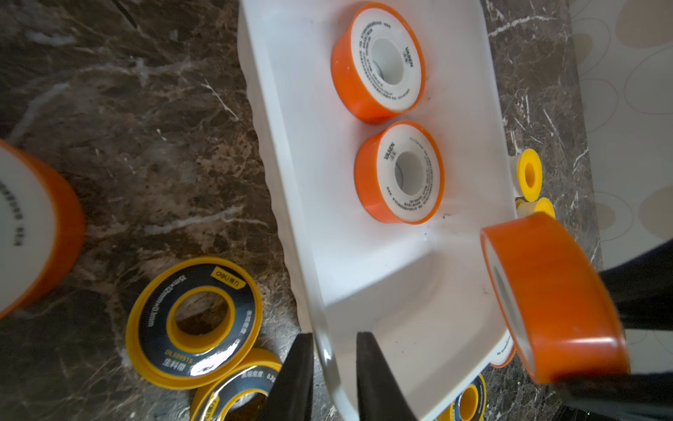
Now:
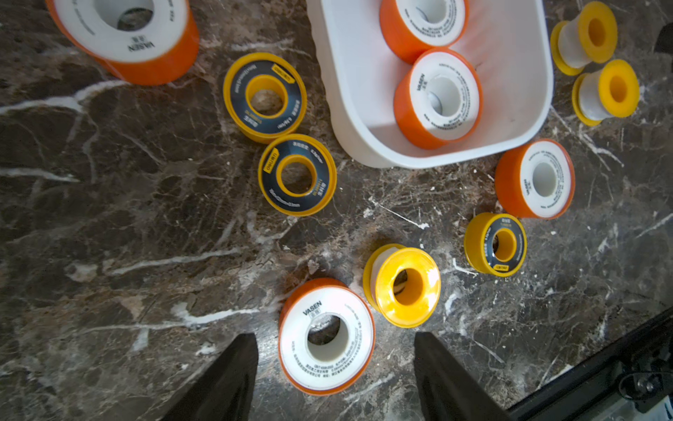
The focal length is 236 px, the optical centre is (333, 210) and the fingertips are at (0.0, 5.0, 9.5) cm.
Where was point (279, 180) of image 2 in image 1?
out of view
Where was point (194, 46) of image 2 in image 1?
[76, 241]
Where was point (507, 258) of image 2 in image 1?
[471, 417]
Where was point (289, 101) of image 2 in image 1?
[237, 316]
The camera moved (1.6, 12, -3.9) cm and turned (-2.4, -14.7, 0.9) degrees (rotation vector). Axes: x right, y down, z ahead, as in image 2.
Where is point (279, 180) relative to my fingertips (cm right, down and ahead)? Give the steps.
Same point in image 1: out of view, so can't triangulate
Depth ≈ 16.9 cm
Right of the camera ≈ -3.9 cm
Down from the camera ≈ -2.0 cm
From the fingertips = (right, down, depth) - fingertips = (-3.9, -2.0, 16.9) - (0.0, 5.0, 9.5) = (-3.9, -7.0, 7.4) cm
Between the fingers? no
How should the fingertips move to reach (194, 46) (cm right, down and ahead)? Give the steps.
Same point in image 1: (76, 241)
Lens distortion: small
Without the rotation = (76, 241) rotated by (2.4, 14.7, -0.9) degrees = (182, 229)
Disparity in y = 229 - 46 = 183 px
Pixels from centre = 229 - 210 = 19 px
Depth = (focal length * move down - pixels from centre * move ahead) / disparity = (236 * 12 - 19 * (-3.9)) / 183 = (2832 - (-74.1)) / 183 = 2906.1 / 183 = 15.9 cm
Right of the camera ≈ -9.4 cm
Down from the camera ≈ -10.4 cm
From the fingertips = (right, down, depth) - fingertips = (-9.4, -10.4, 15.9) - (0.0, 5.0, 9.5) = (-9.4, -15.4, 6.4) cm
Between the fingers? no
